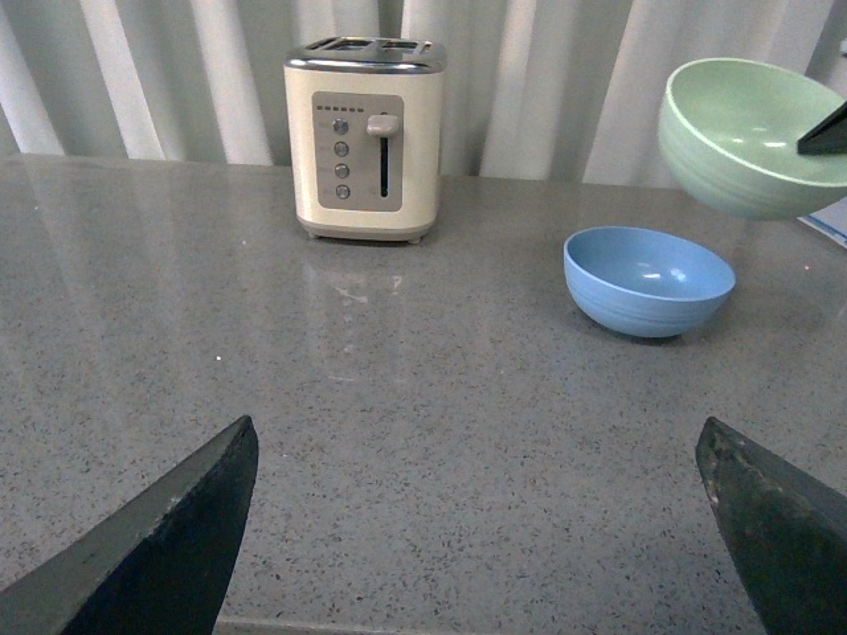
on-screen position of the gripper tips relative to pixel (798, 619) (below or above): above
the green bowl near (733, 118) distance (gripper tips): 0.428 m
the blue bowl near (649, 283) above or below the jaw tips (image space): above
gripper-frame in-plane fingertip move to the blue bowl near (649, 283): right 0.196 m, down 0.136 m
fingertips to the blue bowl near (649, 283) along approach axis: 0.353 m
